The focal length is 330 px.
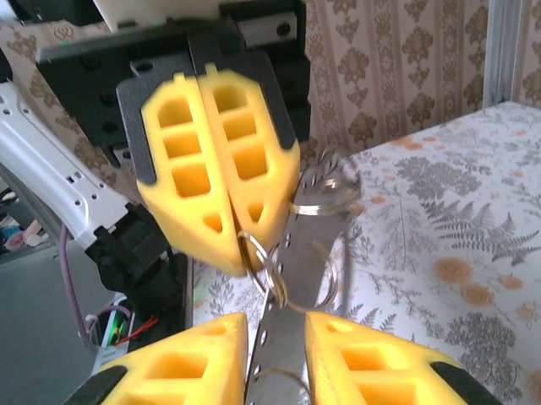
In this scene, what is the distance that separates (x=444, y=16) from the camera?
2.169ft

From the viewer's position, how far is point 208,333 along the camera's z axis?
0.252 ft

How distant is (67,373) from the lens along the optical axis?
0.413 m

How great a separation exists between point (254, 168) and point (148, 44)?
0.060 m

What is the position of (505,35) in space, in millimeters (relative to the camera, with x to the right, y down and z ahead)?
(485, -349, 680)

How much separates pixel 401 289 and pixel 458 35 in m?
0.598

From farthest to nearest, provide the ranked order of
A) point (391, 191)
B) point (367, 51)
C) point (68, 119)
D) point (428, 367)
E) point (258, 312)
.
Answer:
point (367, 51) → point (68, 119) → point (391, 191) → point (258, 312) → point (428, 367)

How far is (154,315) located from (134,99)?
390 millimetres

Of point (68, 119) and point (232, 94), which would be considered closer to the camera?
point (232, 94)

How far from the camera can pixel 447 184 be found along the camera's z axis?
519mm

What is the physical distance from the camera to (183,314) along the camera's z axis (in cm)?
43.3

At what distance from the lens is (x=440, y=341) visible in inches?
12.55

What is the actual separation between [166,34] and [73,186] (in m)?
0.305

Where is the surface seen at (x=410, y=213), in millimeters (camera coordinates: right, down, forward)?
(203, 16, 486)

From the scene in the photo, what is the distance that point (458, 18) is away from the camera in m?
0.668

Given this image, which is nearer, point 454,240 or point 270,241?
point 270,241

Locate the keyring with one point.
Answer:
(314, 202)

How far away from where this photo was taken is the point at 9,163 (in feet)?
1.133
